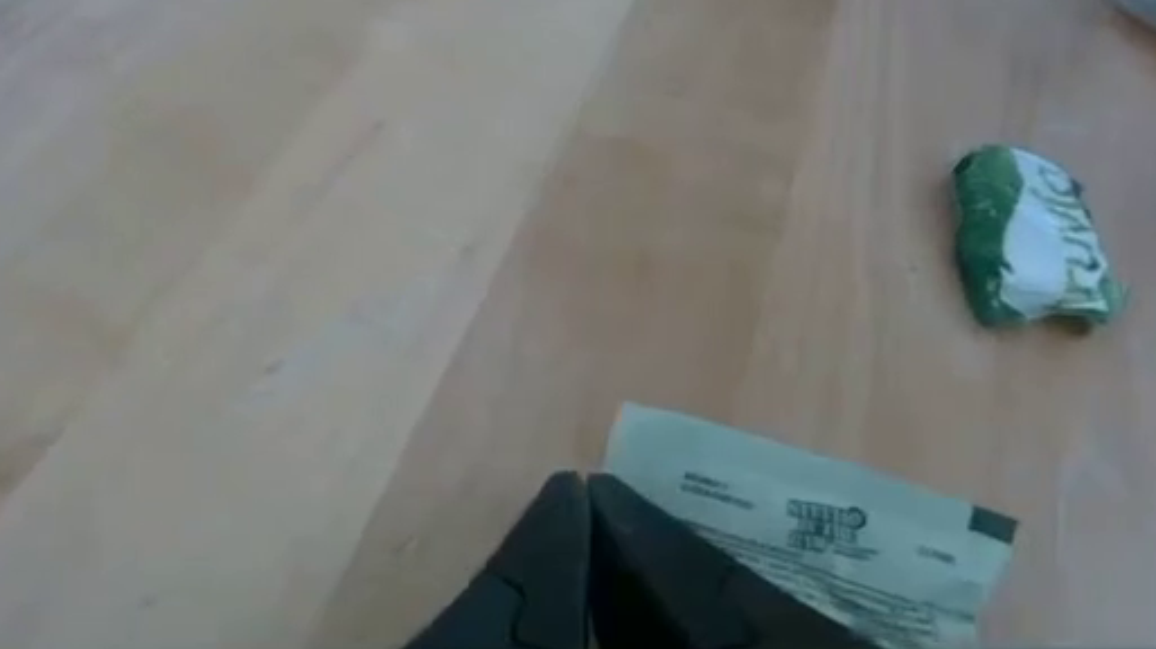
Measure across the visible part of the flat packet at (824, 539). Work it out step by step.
True size ≈ 5.7 cm
Opposite edges: (604, 462), (989, 597)
Size in pixels = √((989 - 604)² + (597 - 462)²) = 408 px
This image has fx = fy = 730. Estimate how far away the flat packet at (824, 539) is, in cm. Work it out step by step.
Distance from the camera = focal length · true size / size in pixels = 730 · 5.7 / 408 = 10.2 cm
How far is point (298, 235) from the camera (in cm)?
11.0
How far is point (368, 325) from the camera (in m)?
0.106
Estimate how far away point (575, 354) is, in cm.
10.8
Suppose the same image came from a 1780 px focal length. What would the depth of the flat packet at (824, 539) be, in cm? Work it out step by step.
Distance from the camera = focal length · true size / size in pixels = 1780 · 5.7 / 408 = 24.9 cm
